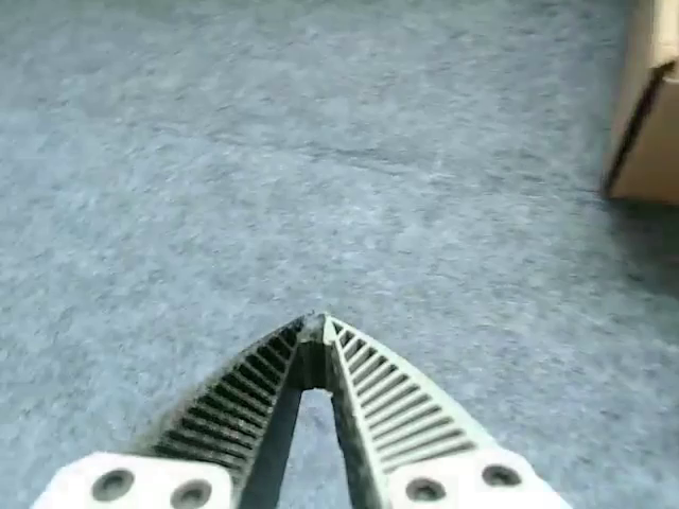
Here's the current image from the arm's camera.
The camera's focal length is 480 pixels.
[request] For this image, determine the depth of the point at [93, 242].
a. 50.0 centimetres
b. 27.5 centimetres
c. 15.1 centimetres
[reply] b
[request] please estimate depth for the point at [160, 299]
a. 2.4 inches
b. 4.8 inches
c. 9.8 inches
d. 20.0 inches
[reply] c
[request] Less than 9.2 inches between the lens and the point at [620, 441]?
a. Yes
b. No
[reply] a
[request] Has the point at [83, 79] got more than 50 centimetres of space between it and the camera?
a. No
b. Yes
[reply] a
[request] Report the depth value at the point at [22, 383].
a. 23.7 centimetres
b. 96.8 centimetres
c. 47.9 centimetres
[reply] a
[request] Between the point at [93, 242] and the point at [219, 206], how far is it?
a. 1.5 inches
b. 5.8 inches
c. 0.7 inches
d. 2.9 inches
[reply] d
